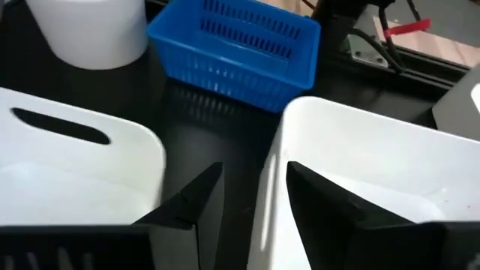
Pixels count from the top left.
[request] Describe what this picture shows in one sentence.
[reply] A gripper with two black fingers is held over a dark surface with white containers and a blue slotted basket on it.
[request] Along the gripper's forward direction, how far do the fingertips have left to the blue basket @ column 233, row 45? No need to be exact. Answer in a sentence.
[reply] The remaining forward travel before the fingers are even with the blue basket @ column 233, row 45 is 234 millimetres.
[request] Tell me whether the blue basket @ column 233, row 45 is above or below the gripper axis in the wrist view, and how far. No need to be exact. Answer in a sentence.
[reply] The up/down offset of the blue basket @ column 233, row 45 from the tool axis, in the gripper frame, is 54 millimetres up.
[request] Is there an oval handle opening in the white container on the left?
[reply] Yes, there is one.
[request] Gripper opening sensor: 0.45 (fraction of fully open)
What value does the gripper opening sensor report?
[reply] The gripper opening sensor reports 0.45 as a fraction of fully open.
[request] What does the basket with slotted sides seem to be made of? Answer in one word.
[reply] Plastic
